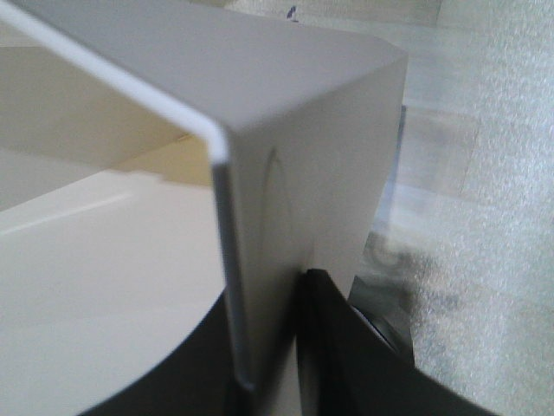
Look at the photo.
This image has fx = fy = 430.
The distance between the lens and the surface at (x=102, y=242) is 35 centimetres.
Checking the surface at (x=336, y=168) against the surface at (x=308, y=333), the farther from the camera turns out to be the surface at (x=336, y=168).
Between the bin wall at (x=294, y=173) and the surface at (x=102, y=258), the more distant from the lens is the surface at (x=102, y=258).
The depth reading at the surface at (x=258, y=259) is 9 centimetres.
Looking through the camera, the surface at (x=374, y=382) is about 7 centimetres away.
